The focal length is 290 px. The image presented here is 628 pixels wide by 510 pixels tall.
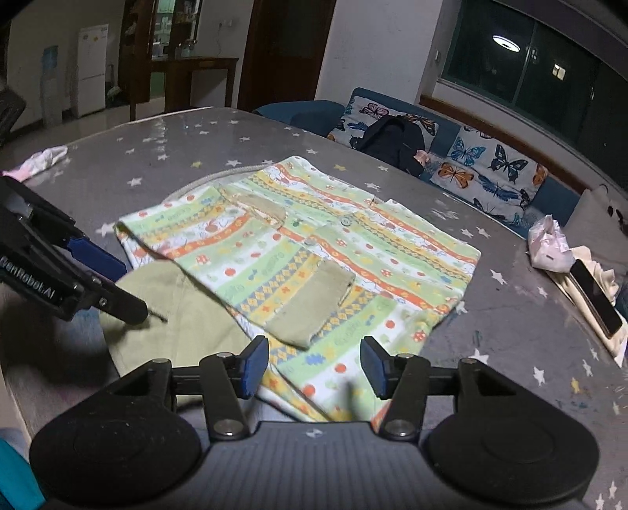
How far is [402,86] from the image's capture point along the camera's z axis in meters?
1.673

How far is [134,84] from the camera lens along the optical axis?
101.66 inches

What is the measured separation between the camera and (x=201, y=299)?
0.212m

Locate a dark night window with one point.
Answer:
(542, 75)

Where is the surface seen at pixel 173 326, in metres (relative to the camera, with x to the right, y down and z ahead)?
(-0.099, 0.039, 0.188)

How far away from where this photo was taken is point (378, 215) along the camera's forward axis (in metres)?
0.390

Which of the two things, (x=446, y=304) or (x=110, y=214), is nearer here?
(x=446, y=304)

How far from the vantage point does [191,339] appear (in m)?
0.186

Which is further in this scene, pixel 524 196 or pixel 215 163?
pixel 524 196

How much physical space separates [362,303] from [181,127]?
588 mm

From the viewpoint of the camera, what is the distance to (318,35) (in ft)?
5.748

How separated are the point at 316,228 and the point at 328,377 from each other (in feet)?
0.624

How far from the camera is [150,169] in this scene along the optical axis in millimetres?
389

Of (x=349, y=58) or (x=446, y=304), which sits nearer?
(x=446, y=304)

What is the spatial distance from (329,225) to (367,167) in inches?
10.12

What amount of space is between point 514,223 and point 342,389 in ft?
5.566

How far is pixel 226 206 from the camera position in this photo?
0.312 meters

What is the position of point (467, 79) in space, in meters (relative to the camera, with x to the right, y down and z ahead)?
(1.341, -1.672, 1.864)
